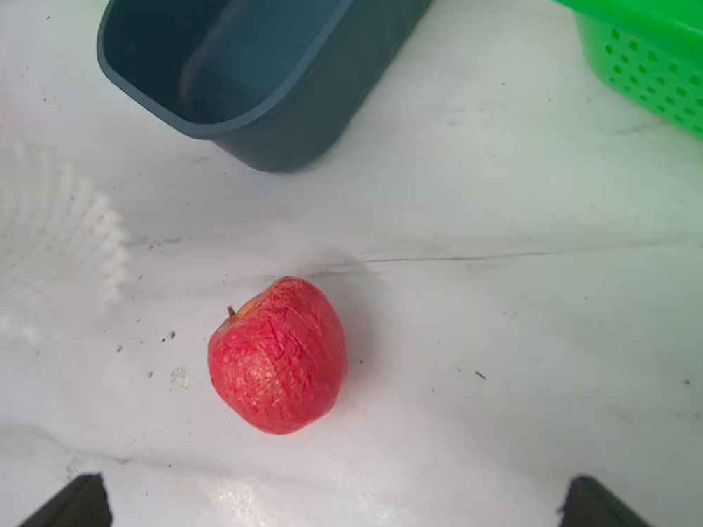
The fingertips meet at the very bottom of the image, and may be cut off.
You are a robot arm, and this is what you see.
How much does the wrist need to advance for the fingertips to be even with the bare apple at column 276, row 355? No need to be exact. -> 8 cm
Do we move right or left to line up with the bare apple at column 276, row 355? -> Left
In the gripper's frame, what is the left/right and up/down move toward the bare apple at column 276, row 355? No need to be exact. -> 2 cm left, then 3 cm down
